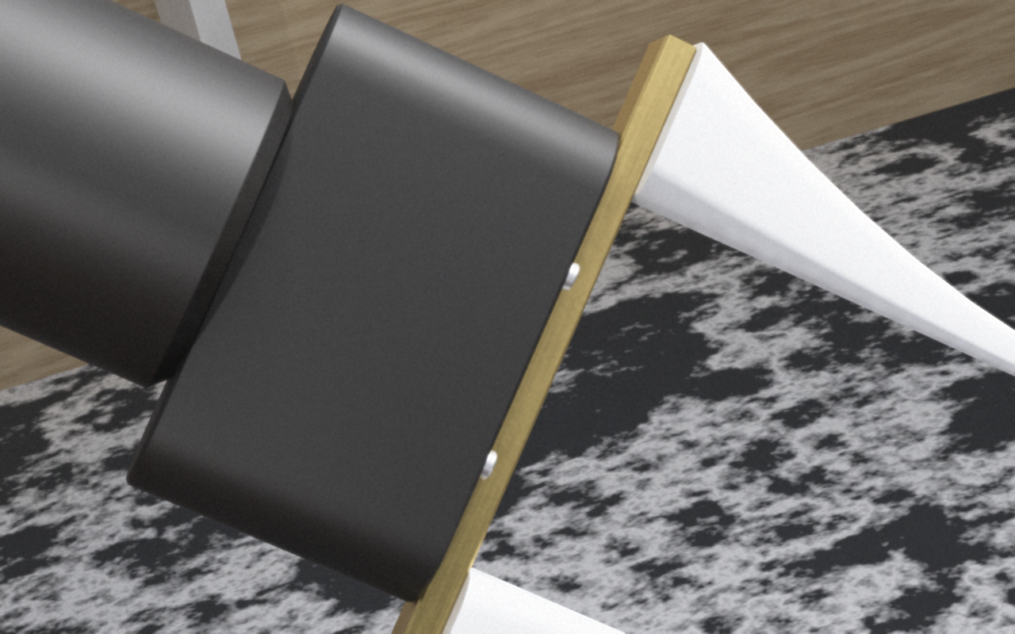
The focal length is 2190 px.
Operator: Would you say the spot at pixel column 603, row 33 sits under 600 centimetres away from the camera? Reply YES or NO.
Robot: YES
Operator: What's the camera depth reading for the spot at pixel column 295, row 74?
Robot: ~342 centimetres
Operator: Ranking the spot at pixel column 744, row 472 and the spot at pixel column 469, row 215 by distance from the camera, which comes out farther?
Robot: The spot at pixel column 744, row 472
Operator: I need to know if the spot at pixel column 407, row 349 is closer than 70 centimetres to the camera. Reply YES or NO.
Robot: YES
